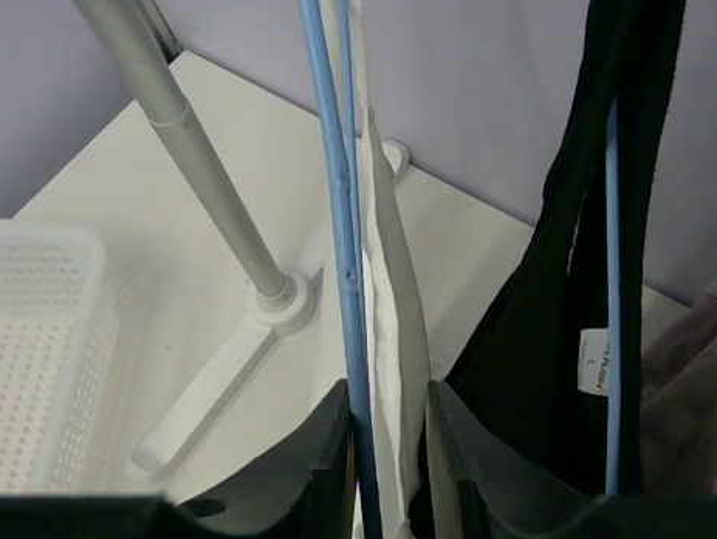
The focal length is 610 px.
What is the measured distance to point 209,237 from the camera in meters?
0.602

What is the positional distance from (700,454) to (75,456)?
447 millimetres

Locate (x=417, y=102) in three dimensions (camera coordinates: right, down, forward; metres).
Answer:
(0.050, -0.140, 0.521)

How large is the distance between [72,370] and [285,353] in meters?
0.168

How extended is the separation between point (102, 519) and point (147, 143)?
27.17 inches

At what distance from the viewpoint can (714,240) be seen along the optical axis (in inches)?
16.29

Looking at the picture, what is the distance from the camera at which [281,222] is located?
596 millimetres

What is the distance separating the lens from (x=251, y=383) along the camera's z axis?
1.713 ft

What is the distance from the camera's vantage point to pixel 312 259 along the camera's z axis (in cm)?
55.0

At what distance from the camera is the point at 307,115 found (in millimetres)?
656

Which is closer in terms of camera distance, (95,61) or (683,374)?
(683,374)

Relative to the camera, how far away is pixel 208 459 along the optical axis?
0.497m

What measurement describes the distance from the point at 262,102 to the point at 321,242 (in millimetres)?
206

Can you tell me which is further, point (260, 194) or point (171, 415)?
point (260, 194)

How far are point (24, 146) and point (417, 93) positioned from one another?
44.2 cm

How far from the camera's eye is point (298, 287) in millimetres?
527

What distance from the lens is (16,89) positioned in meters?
0.645

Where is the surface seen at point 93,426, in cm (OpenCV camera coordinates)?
(-22.4, 13.4, 51.8)

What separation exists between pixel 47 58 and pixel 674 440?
0.672 metres

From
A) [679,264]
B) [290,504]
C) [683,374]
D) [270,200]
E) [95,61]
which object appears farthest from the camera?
[95,61]

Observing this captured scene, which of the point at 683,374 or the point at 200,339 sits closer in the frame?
the point at 683,374

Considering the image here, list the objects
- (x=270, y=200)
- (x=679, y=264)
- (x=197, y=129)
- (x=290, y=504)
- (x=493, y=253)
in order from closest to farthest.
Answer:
(x=290, y=504) → (x=197, y=129) → (x=679, y=264) → (x=493, y=253) → (x=270, y=200)

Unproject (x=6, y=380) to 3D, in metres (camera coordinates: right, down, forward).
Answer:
(-0.317, 0.101, 0.558)
